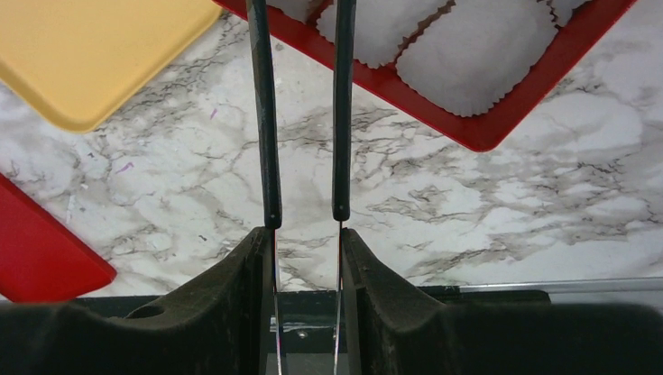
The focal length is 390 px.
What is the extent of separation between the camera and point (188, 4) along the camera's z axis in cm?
27.3

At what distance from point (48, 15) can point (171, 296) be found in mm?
318

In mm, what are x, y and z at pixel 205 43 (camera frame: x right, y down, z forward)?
(-96, -109, 292)

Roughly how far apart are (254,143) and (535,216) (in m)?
0.256

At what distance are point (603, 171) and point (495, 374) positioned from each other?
351 mm

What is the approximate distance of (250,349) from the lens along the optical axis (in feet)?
0.309

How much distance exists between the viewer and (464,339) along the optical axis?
3.2 centimetres

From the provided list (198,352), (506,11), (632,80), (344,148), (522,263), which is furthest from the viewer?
(522,263)

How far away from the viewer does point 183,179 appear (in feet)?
1.235

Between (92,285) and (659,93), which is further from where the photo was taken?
(92,285)

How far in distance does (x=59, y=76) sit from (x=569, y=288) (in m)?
0.515

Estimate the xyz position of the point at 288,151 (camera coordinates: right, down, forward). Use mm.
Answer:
(-38, -31, 342)

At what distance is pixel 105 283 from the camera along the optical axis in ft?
1.584

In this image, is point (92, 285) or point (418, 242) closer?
point (418, 242)

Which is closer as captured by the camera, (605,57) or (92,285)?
(605,57)

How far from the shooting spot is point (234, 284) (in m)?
0.089

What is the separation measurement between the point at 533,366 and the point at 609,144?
1.103 ft

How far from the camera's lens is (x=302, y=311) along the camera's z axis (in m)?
0.481

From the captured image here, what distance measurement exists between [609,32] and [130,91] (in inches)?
13.79

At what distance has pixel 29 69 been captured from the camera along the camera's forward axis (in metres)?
0.321

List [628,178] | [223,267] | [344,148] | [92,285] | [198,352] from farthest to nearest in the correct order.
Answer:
[92,285]
[628,178]
[344,148]
[223,267]
[198,352]

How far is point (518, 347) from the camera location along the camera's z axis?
0.032 metres

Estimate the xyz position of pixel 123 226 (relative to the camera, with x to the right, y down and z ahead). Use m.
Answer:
(-0.233, 0.044, 0.429)
